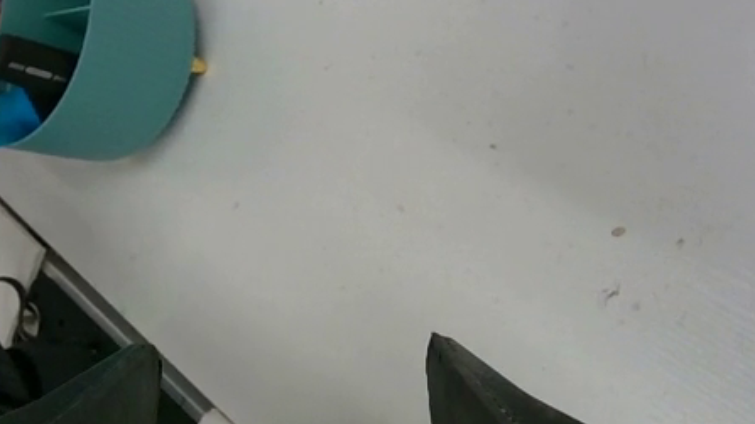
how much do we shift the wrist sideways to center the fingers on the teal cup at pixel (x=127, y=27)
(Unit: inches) 3.8 inches to the left
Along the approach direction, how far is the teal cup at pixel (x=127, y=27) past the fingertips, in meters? 0.254 meters
